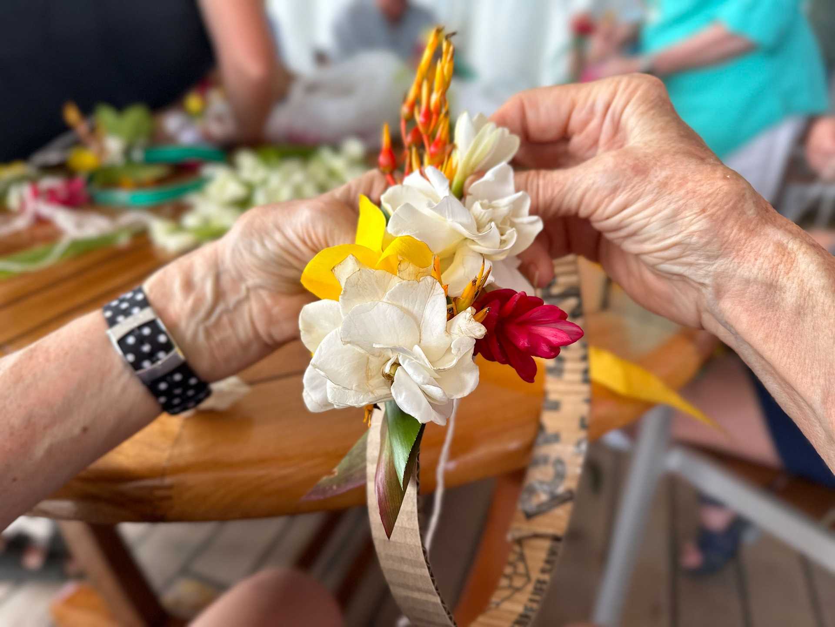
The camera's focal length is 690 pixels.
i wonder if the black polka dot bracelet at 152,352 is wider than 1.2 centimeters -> Yep.
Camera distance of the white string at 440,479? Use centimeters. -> Roughly 34 centimeters.
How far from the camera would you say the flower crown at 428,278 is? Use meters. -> Close to 0.27 meters.
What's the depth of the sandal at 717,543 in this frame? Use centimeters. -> About 83 centimeters from the camera.
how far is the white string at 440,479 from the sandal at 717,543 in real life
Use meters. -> My estimate is 0.63 meters.
